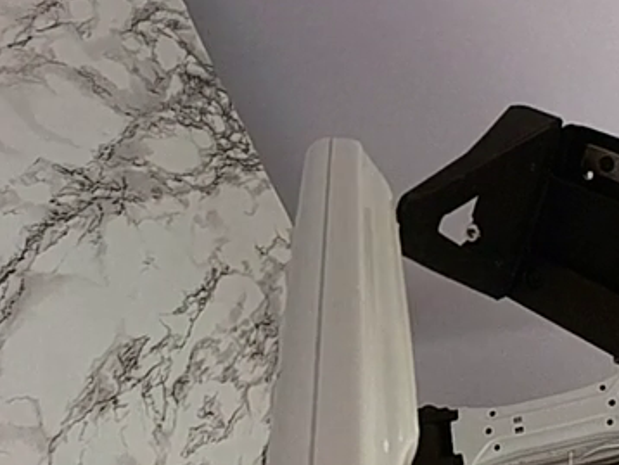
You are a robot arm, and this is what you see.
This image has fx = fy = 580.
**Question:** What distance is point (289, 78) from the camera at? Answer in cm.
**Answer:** 70.2 cm

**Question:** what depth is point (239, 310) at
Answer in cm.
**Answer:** 57.5 cm

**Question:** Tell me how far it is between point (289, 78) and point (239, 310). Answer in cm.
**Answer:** 29.8 cm

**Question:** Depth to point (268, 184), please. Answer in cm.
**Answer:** 70.5 cm

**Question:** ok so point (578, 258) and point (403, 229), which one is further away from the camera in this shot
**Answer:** point (578, 258)

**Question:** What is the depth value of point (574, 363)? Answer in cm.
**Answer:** 71.5 cm

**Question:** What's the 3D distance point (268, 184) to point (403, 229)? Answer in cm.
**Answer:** 56.9 cm

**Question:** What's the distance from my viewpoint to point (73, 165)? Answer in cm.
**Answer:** 44.8 cm

